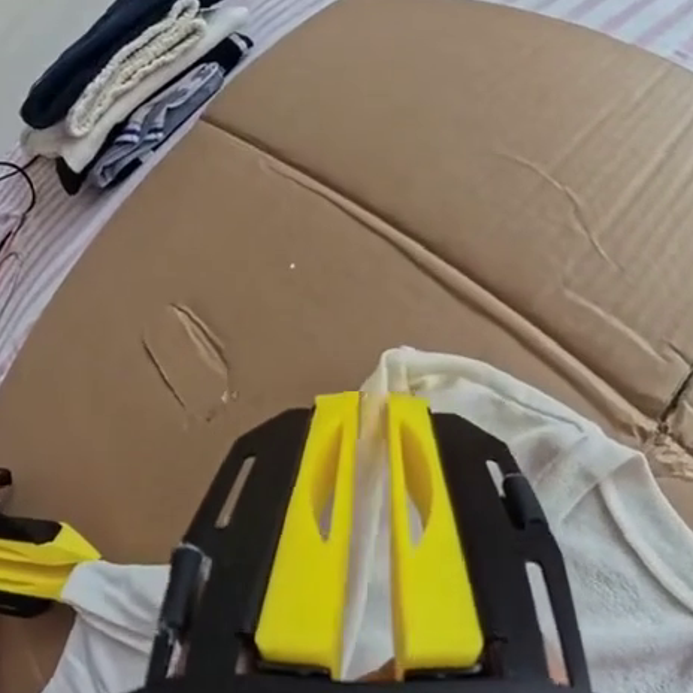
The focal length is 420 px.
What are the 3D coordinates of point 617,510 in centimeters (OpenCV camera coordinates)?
(15.3, 8.7, 19.4)

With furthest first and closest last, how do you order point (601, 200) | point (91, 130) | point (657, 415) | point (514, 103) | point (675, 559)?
point (91, 130) > point (514, 103) > point (601, 200) > point (657, 415) > point (675, 559)

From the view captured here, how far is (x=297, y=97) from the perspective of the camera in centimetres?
46.4

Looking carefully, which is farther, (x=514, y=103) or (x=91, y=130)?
(x=91, y=130)

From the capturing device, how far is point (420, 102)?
38.2cm

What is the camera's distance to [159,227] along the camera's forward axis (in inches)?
18.76

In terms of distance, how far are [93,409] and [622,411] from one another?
485 millimetres

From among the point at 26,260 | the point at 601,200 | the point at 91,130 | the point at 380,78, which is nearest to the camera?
the point at 601,200

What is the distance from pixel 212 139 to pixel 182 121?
14.8 cm

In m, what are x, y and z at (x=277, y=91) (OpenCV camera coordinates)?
(-0.088, -0.326, 0.489)

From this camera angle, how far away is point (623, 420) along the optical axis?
0.221m

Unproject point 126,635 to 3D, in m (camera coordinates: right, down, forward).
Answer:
(-0.194, 0.238, 0.276)

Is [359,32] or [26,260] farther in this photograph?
[26,260]

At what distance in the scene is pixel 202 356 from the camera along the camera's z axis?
369mm

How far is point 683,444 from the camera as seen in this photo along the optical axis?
201 millimetres

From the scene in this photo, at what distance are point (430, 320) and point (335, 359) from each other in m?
0.076

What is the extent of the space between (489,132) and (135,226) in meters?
0.427

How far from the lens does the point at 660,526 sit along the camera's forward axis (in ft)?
0.609

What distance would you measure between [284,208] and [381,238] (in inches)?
4.50

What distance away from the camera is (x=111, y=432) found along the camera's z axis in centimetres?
38.7

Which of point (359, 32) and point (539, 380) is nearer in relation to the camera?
point (539, 380)

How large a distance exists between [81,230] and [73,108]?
0.633 feet

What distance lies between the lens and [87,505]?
368mm
